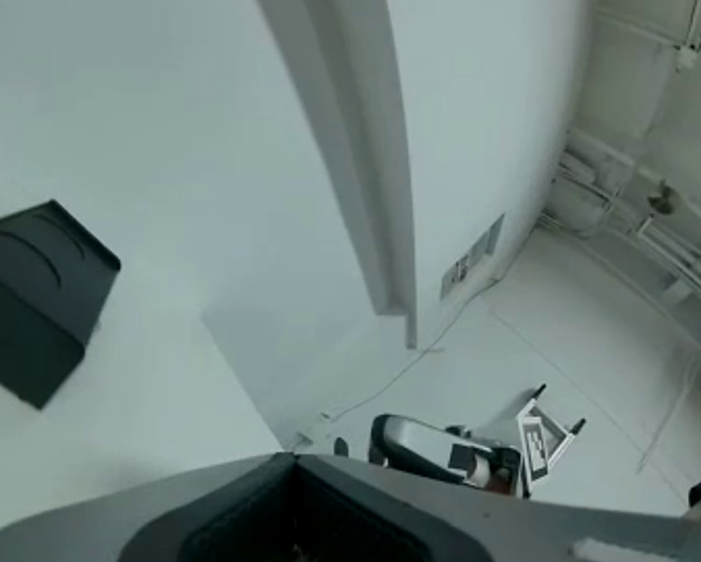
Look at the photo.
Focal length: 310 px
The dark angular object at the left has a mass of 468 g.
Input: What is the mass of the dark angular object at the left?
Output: The dark angular object at the left has a mass of 468 g.
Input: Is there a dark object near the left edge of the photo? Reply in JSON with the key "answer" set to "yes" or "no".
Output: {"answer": "yes"}
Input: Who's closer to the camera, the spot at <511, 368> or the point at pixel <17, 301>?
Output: point at pixel <17, 301>
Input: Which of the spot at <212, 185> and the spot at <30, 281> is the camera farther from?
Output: spot at <212, 185>
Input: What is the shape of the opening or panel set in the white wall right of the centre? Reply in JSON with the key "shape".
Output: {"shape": "rectangular"}
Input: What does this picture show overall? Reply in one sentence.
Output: A wide-angle, tilted view of a pale room shows a dark angular object on a white surface at the left, white walls, some equipment in the background, and part of a gripper along the bottom edge.
